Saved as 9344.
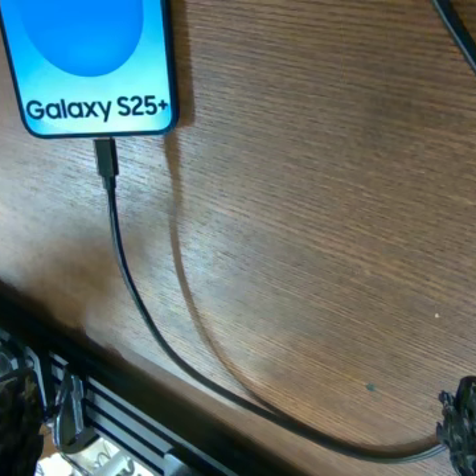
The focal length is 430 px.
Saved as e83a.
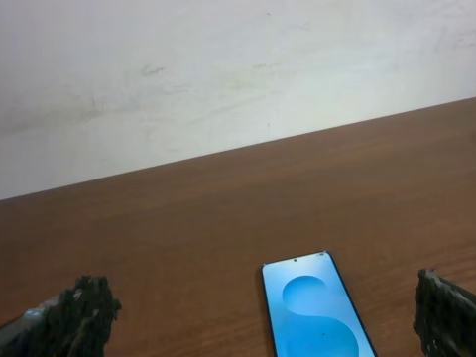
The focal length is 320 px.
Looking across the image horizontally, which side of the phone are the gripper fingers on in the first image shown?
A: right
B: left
A: right
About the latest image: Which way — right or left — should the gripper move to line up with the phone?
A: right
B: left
A: right
